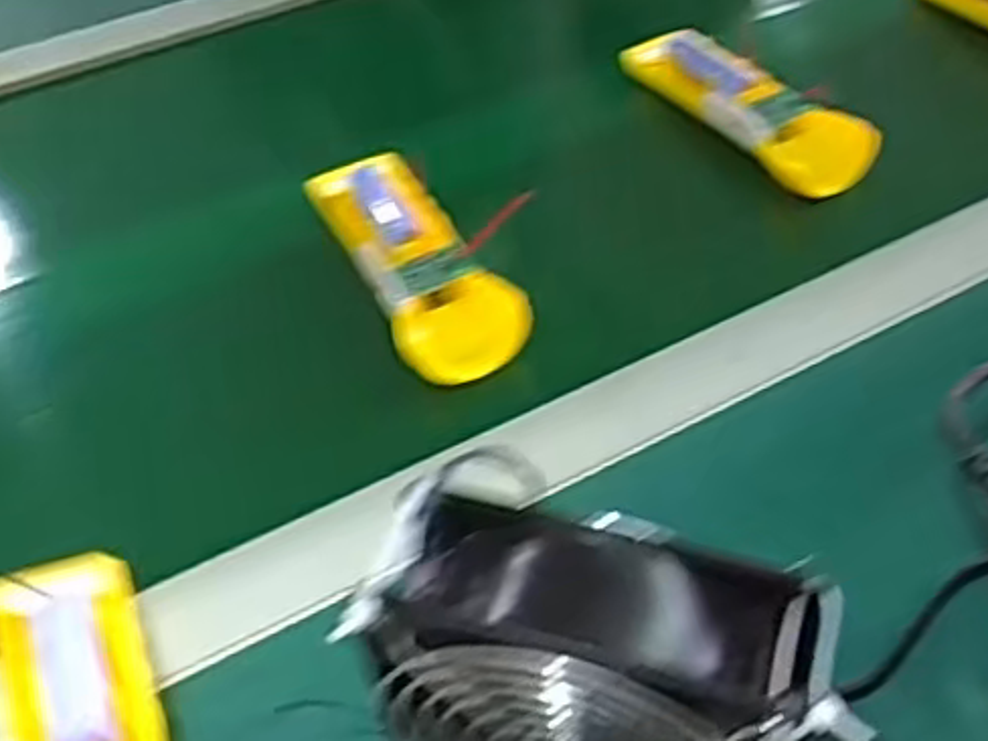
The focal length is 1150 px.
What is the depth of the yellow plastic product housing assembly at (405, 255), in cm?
55.5
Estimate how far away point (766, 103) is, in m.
0.627
